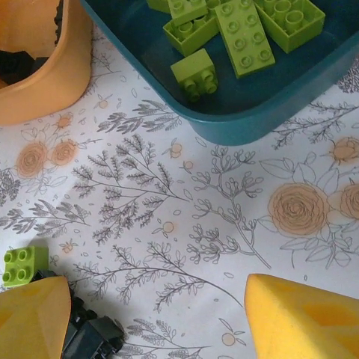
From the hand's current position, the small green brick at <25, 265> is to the left.
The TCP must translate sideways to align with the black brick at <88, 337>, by 4.5 centimeters left.
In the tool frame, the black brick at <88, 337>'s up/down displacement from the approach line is 11.0 centimeters down.
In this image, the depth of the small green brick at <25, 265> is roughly 24.9 centimeters.
